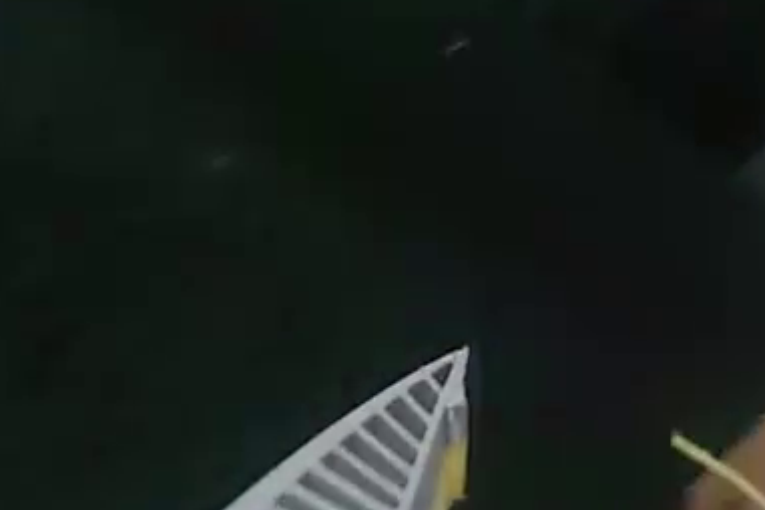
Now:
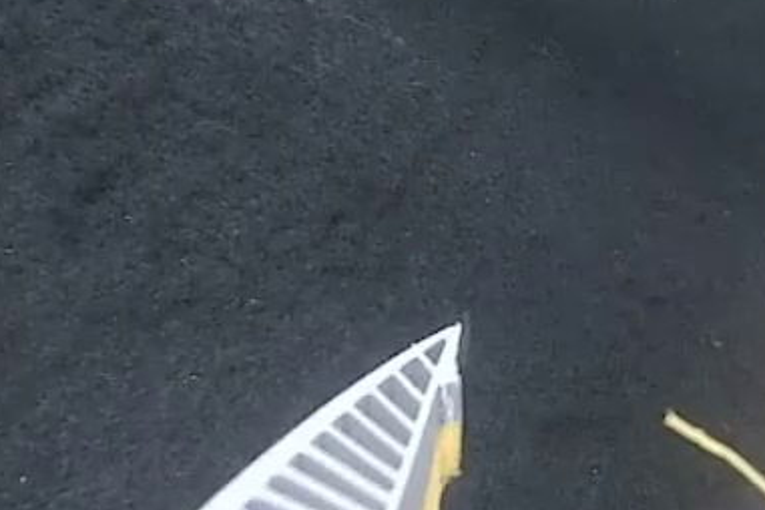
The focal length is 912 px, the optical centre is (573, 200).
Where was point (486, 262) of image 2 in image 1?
hidden
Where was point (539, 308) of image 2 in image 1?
hidden
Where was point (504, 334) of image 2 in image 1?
hidden
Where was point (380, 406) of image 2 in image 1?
on the gripper
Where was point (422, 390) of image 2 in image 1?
on the gripper
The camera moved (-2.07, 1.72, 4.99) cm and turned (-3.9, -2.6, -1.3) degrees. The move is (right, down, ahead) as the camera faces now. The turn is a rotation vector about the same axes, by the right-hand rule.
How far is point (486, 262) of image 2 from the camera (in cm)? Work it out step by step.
In image 1: hidden, so can't triangulate
Depth by eye ≈ 24.8 cm
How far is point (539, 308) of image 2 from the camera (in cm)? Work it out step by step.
In image 1: hidden, so can't triangulate
Depth by eye ≈ 24.7 cm
